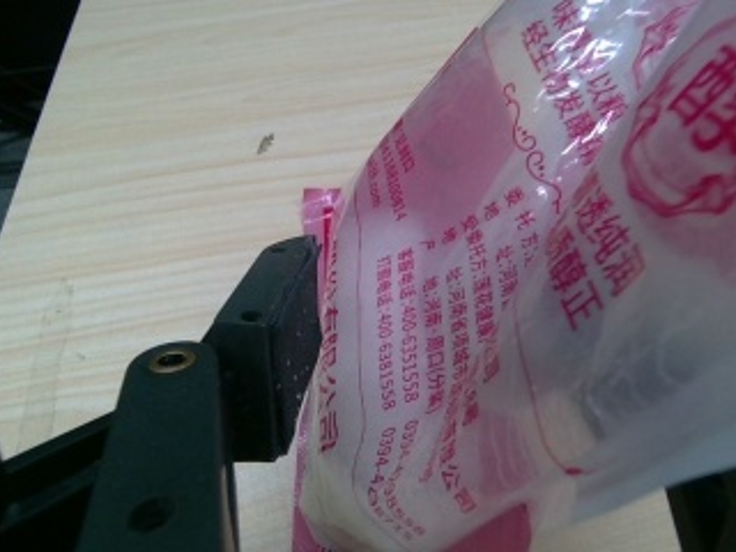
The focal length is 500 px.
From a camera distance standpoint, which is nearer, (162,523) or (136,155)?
(162,523)

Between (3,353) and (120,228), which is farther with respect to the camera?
(120,228)

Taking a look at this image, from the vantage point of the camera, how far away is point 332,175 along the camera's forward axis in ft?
0.73

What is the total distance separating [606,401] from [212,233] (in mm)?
180

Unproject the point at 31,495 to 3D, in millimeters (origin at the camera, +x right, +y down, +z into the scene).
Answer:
(-42, 28, 65)

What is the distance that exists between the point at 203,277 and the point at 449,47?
7.75 inches

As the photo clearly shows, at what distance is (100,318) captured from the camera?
184 mm

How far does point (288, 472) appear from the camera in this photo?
0.15 metres

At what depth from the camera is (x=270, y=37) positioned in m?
0.30

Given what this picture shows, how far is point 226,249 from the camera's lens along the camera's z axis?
201 mm

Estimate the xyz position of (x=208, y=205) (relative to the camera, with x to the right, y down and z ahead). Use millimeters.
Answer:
(-68, -30, 217)

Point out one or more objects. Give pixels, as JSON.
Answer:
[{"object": "pouch", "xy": [601, 254]}]

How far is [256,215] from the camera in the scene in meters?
0.21

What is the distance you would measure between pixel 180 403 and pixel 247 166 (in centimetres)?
18.1

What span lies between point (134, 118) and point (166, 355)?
22.4cm

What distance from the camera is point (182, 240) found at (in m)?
0.20

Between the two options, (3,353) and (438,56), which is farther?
(438,56)

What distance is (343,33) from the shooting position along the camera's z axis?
30.3cm
